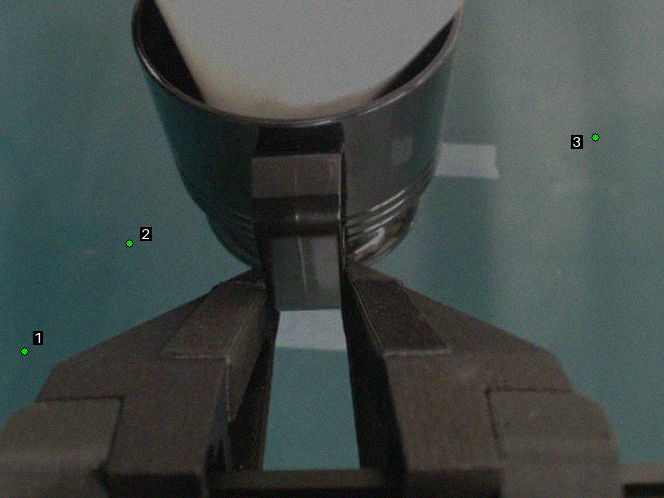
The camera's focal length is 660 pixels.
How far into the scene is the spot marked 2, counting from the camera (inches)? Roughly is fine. 12 inches
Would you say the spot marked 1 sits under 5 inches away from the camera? nope
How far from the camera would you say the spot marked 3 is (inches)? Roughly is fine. 12 inches
